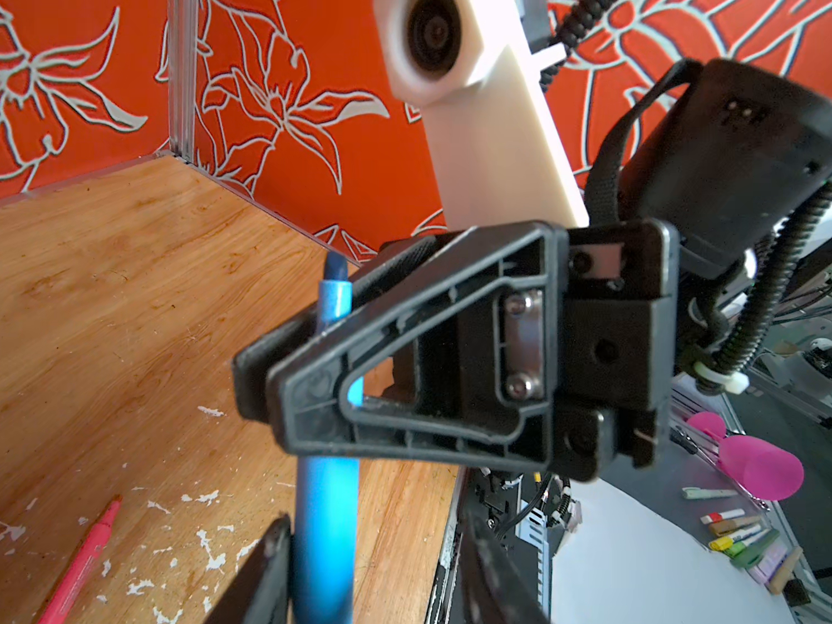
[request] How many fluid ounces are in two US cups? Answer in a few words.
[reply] 16 fluid ounces
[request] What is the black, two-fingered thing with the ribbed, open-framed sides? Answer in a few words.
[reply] A robot gripper
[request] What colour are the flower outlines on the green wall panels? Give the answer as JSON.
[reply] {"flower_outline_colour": "white or light grey", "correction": "the wall panels are orange-red, not green"}
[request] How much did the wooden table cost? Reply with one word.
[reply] Unknown
